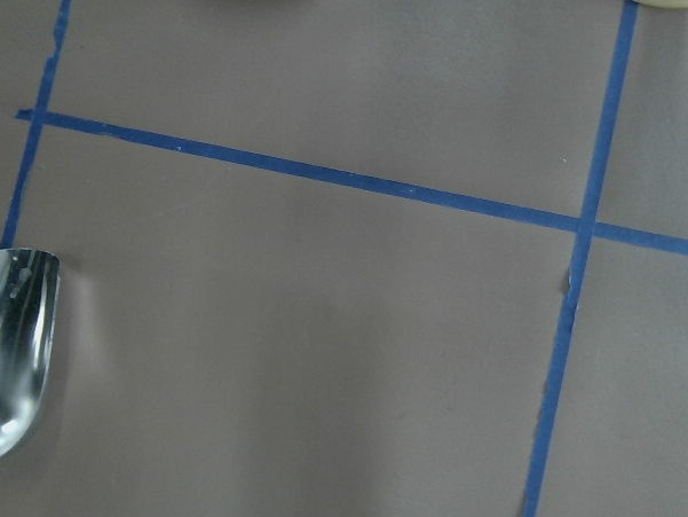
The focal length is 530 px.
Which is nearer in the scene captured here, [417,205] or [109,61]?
[417,205]

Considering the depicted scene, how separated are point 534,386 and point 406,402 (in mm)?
85

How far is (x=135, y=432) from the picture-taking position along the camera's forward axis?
37.9 centimetres

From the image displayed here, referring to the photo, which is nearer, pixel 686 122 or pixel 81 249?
pixel 686 122

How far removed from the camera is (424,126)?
36.9 centimetres

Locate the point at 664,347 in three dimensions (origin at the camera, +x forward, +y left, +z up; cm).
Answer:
(34.9, -21.1, -5.9)

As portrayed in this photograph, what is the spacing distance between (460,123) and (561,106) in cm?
6.9

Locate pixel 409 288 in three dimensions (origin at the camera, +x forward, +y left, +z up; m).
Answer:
(0.365, -0.045, -0.020)

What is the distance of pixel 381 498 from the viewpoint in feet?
1.186

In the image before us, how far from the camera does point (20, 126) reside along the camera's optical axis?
1.298 ft

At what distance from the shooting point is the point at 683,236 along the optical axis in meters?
0.351

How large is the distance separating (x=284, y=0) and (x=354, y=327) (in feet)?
0.788

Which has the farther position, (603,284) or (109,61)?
(109,61)

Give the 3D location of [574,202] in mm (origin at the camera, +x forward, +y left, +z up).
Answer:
(358, -155, 38)

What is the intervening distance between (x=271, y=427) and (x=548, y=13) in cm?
34.5

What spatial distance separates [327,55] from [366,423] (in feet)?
0.852

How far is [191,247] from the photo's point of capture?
380mm

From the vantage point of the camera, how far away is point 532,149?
0.361 m

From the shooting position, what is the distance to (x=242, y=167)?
379 mm

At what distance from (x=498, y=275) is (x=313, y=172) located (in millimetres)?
147

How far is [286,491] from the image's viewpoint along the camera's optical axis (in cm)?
36.7
